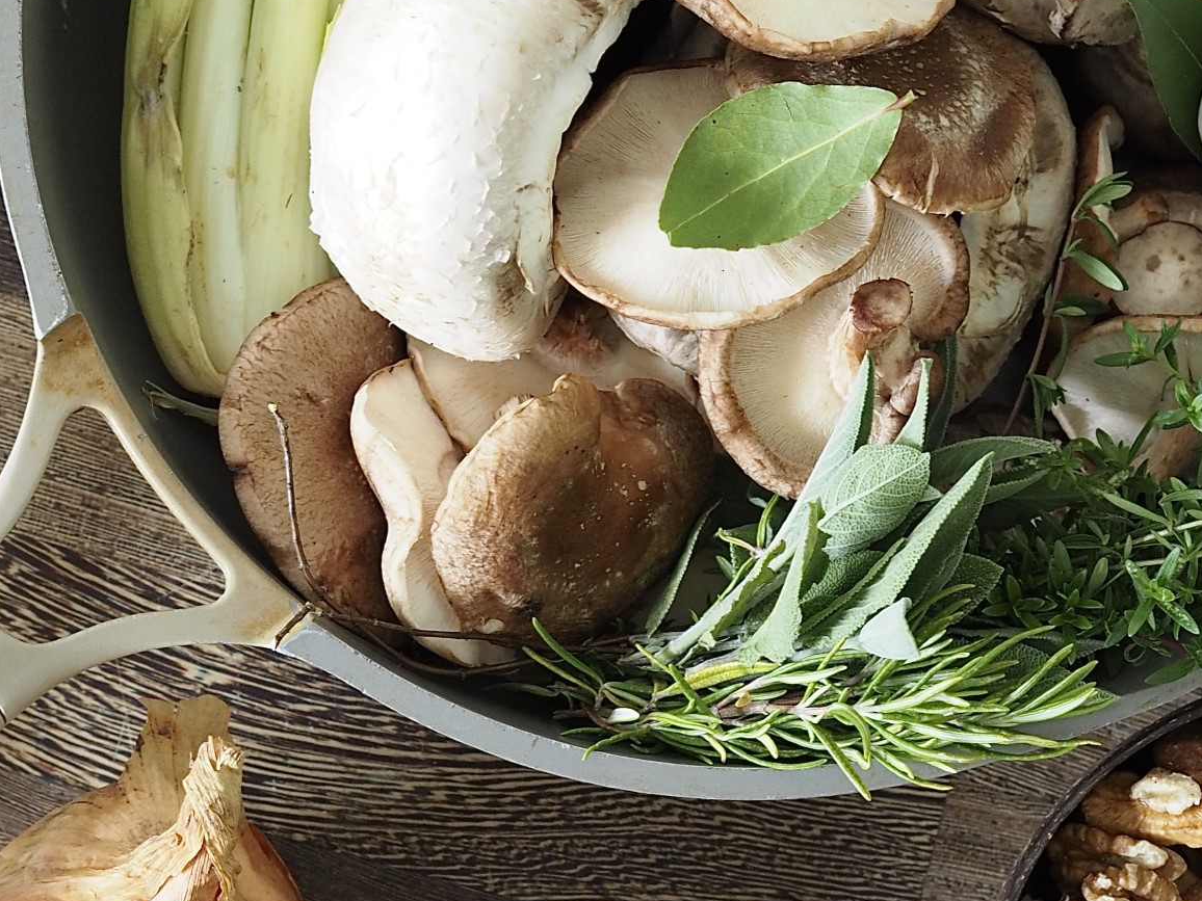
How far from the large white mushroom located at x=475, y=84 is the brown mushroom cap located at x=310, y=443 in centimeters?
=> Roughly 7.6 cm.
Length of the brown mushroom cap located at x=310, y=443 in centimeters?
=> Roughly 5.4 cm.
